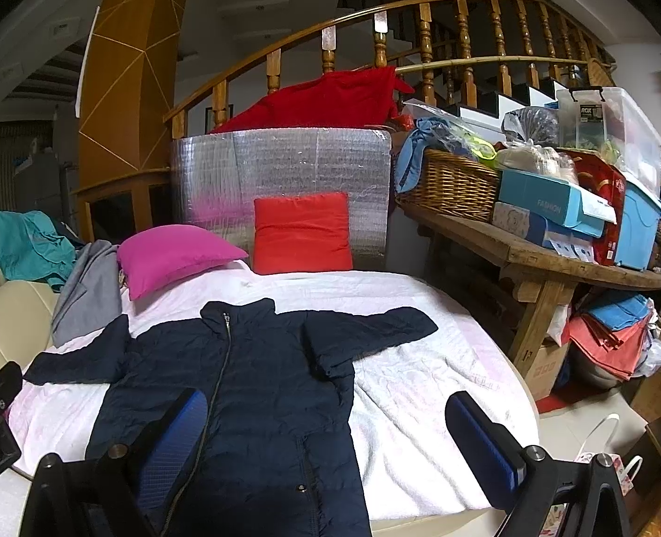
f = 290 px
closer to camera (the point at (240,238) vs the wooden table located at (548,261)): wooden table located at (548,261)
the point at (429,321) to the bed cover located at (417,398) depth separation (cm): 22.3
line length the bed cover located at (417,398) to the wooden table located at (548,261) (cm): 48.1
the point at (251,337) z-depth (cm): 60.7
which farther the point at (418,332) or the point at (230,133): point at (230,133)
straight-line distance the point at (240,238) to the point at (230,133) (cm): 51.1
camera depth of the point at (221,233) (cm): 132.3
